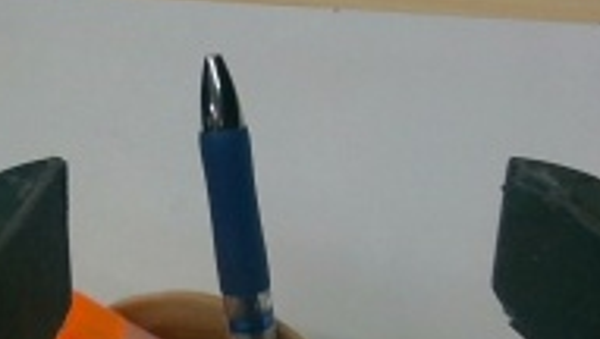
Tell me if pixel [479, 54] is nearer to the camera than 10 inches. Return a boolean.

False

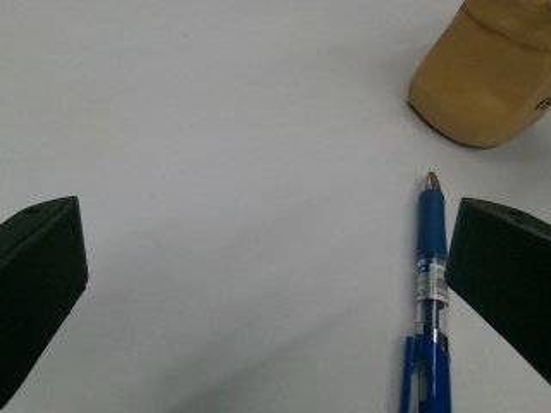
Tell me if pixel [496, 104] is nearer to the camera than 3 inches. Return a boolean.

False

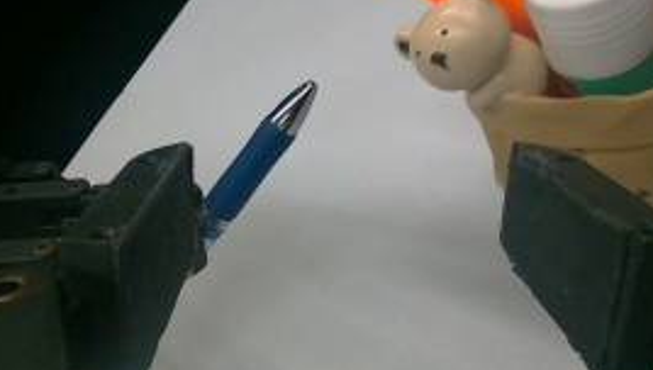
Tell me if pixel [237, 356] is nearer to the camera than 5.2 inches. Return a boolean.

False

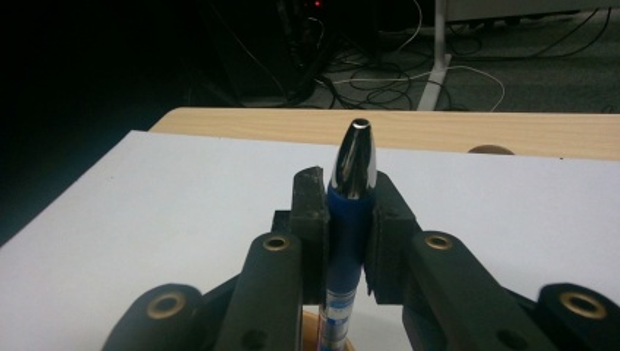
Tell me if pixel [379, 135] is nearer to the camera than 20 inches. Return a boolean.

True

